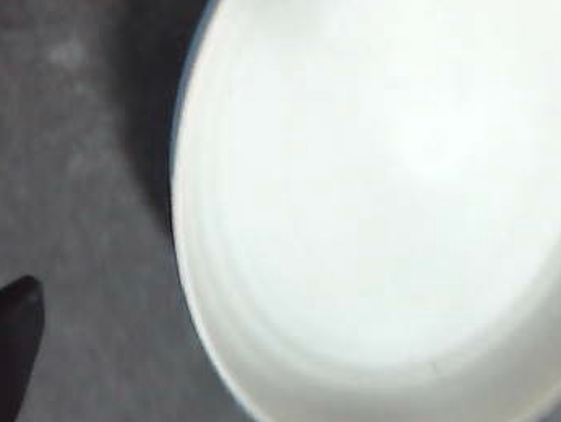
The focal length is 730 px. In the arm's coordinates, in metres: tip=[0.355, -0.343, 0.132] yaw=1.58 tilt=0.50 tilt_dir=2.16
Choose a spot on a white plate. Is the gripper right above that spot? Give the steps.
White plate: at (438, 133)
Going straight down, the gripper lands at: (191, 199)
Error right in the image ≈ 0.088 m
Error up in the image ≈ 0.012 m
Image right, in the arm's axes = (cos(yaw), sin(yaw)) = (cos(1.58), sin(1.58)) = (-0.009, 1.000)
Image up, in the arm's axes = (-sin(yaw), cos(yaw)) = (-1.000, -0.009)
Move = error right · image right + error up · image up = 0.088 · (-0.009, 1.000) + 0.012 · (-1.000, -0.009) = (-0.013, 0.088) m
New position = tip + move = (0.355, -0.343) + (-0.013, 0.088) = (0.342, -0.255) m
Length of the move = √((-0.013)² + 0.088²) = 0.089 m
Lined up (within 0.02 m)? 0.089 ≥ 0.02, so no
